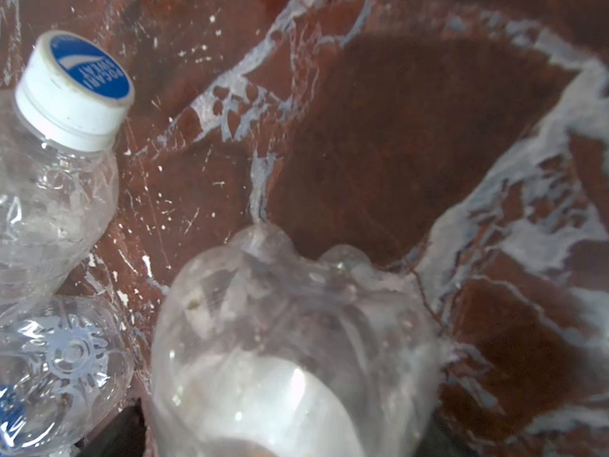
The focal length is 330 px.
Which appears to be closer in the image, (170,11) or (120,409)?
(170,11)

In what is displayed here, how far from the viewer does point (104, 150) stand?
0.111 m

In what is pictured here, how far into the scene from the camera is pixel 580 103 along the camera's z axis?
0.259ft

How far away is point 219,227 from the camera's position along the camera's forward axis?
0.126 metres

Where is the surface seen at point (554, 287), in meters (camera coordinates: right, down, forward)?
(0.059, 0.013, 0.085)

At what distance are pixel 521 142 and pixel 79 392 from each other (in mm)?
168

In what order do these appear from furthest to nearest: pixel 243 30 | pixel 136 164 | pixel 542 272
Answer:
pixel 136 164 > pixel 243 30 > pixel 542 272

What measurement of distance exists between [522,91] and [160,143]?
123 mm

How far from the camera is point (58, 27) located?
0.501 feet

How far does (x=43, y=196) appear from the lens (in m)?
0.106

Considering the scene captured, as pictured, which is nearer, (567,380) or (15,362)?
(567,380)

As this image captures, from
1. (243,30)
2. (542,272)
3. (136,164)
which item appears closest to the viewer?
(542,272)

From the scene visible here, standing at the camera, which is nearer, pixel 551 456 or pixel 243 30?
pixel 551 456

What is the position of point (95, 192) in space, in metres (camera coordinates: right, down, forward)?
(-0.081, -0.013, 0.119)

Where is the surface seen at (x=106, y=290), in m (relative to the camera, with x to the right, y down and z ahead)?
(-0.106, 0.031, 0.163)

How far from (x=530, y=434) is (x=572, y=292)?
0.037 m

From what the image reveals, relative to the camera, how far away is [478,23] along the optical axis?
0.277ft

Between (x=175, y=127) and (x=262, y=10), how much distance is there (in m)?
0.053

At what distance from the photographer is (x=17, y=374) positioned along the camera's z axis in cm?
11.7

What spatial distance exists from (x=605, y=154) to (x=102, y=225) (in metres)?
0.160

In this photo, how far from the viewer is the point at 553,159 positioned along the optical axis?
0.082m

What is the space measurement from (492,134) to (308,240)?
0.187 feet

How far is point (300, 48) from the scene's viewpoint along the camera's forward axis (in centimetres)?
10.3
